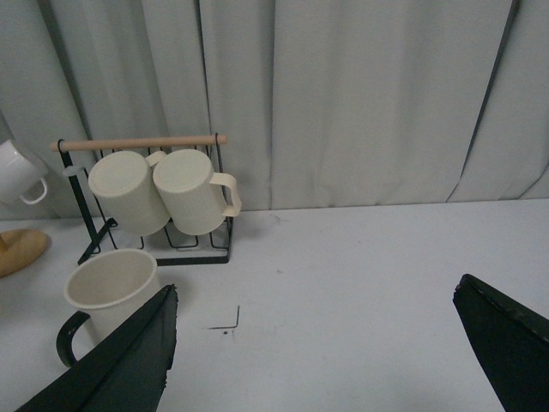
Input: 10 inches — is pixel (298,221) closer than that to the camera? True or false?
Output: False
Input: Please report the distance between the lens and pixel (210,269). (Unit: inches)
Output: About 19.9 inches
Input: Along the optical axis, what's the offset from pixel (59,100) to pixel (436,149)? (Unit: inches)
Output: About 3.1 inches
